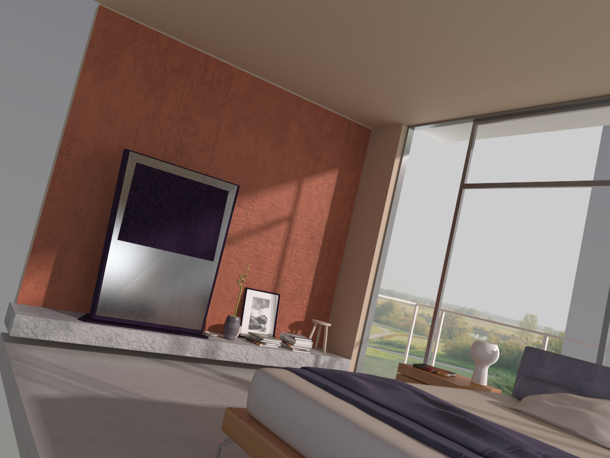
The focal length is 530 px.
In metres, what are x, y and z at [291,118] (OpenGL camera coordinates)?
(-0.16, 1.30, -6.22)

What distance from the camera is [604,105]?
4522 millimetres

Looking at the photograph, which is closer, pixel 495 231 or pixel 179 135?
pixel 179 135

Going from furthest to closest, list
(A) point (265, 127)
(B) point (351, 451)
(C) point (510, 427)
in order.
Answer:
1. (A) point (265, 127)
2. (C) point (510, 427)
3. (B) point (351, 451)

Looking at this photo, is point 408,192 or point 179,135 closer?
point 179,135

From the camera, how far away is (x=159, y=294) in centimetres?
499

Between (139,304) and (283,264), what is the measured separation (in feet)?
6.25

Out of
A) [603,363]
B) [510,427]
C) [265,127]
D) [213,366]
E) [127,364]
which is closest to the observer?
[510,427]

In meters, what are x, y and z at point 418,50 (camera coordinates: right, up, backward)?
(0.96, 1.51, -4.46)

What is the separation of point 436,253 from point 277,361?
18.3 meters

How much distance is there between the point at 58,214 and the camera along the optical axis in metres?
4.90

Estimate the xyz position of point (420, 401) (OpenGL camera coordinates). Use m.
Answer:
(0.59, -0.88, -2.70)

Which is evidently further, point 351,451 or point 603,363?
point 603,363

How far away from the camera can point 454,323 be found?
22460mm

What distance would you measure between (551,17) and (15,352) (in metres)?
4.63

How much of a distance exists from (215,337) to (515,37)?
386 cm

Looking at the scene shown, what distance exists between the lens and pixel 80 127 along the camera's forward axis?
497cm

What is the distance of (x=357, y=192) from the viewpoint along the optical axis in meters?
6.82

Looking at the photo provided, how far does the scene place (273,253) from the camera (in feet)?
20.3

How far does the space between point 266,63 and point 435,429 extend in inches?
169

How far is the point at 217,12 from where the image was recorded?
15.2 ft

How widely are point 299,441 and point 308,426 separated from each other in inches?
3.6

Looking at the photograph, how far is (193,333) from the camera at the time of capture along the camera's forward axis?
5228mm
